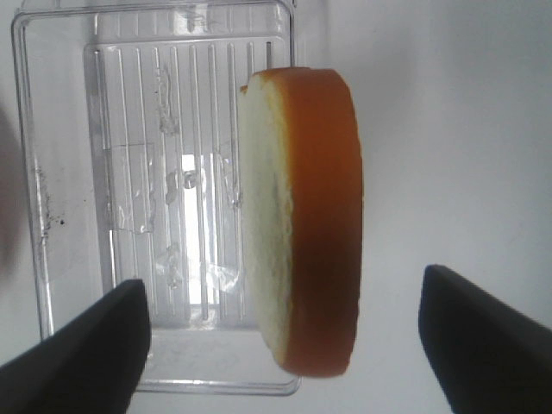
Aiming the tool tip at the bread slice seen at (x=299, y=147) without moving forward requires 1 centimetre to the right and 4 centimetres up.
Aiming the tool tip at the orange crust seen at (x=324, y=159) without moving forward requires 1 centimetre to the right and 4 centimetres up.
